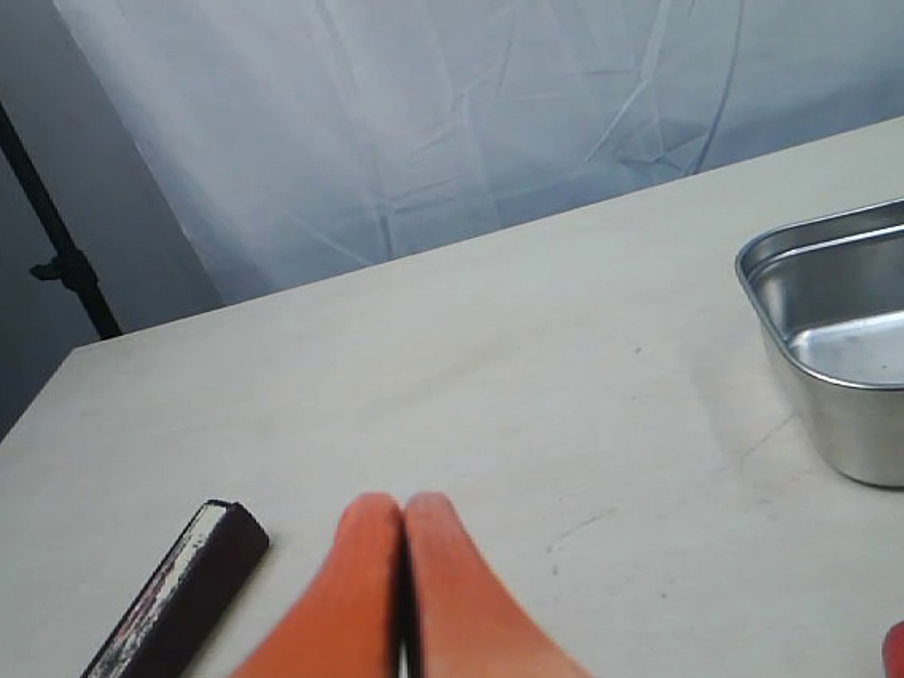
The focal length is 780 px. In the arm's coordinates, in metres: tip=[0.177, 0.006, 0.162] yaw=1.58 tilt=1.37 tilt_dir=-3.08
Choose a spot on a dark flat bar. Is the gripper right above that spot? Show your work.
Dark flat bar: at (156, 629)
Going straight down, the gripper lands: below the picture
Error right in the picture ≈ -0.163 m
Error up in the picture ≈ 0.154 m
Picture right, in the arm's axes = (cos(yaw), sin(yaw)) = (cos(1.58), sin(1.58)) = (-0.009, 1.000)
Picture up, in the arm's axes = (-sin(yaw), cos(yaw)) = (-1.000, -0.009)
Move = error right · picture right + error up · picture up = -0.163 · (-0.009, 1.000) + 0.154 · (-1.000, -0.009) = (-0.153, -0.164) m
Goal = tip + move = (0.177, 0.006) + (-0.153, -0.164) = (0.024, -0.158) m
Length of the move = √((-0.153)² + (-0.164)²) = 0.224 m
Lined up (within 0.02 m)? 0.224 ≥ 0.02, so no
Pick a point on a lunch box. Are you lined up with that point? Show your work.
Lunch box: at (841, 350)
Going straight down, the gripper lands: below the picture
Error right in the picture ≈ 0.190 m
Error up in the picture ≈ 0.264 m
Picture right, in the arm's axes = (cos(yaw), sin(yaw)) = (cos(1.58), sin(1.58)) = (-0.009, 1.000)
Picture up, in the arm's axes = (-sin(yaw), cos(yaw)) = (-1.000, -0.009)
Move = error right · picture right + error up · picture up = 0.190 · (-0.009, 1.000) + 0.264 · (-1.000, -0.009) = (-0.266, 0.188) m
Goal = tip + move = (0.177, 0.006) + (-0.266, 0.188) = (-0.089, 0.194) m
Length of the move = √((-0.266)² + 0.188²) = 0.326 m
Lined up (within 0.02 m)? 0.326 ≥ 0.02, so no
